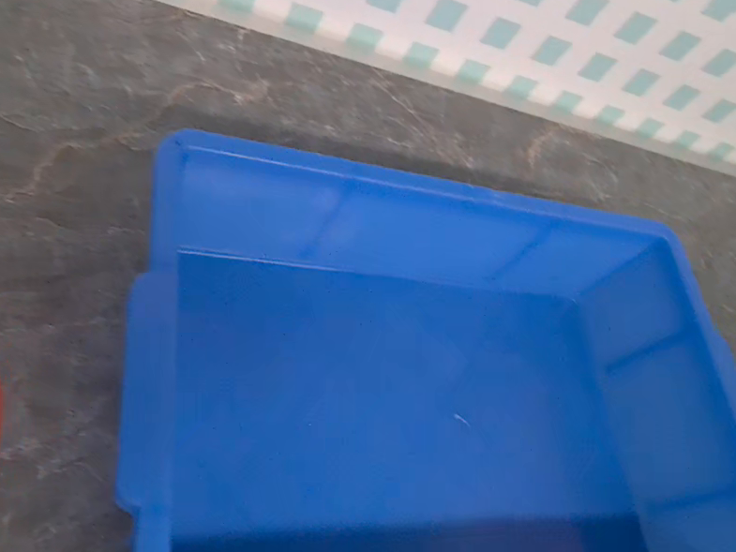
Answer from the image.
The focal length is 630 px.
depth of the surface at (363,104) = 20.4 inches
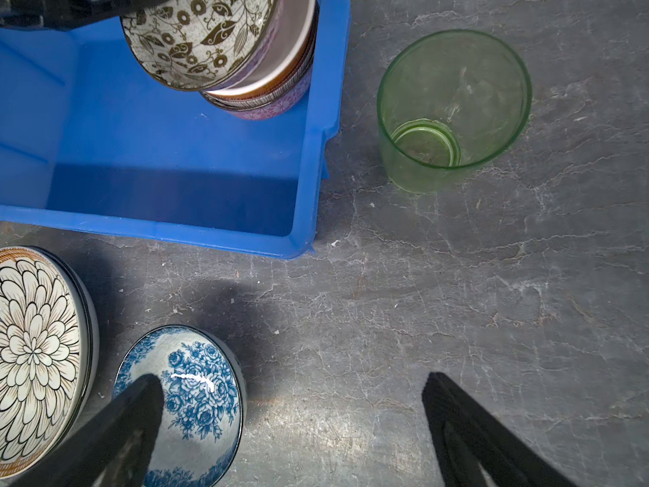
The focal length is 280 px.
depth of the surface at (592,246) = 9.5 inches
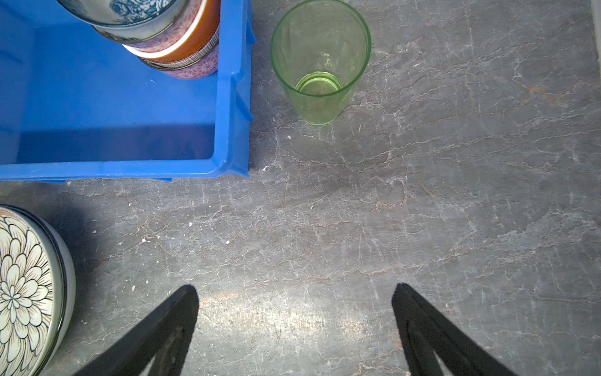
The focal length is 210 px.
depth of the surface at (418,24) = 10.3 inches
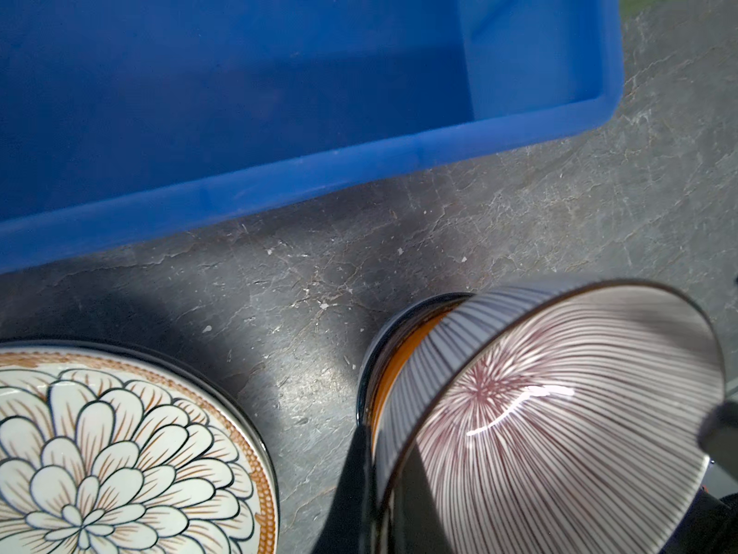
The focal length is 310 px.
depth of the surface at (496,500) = 4.6 inches
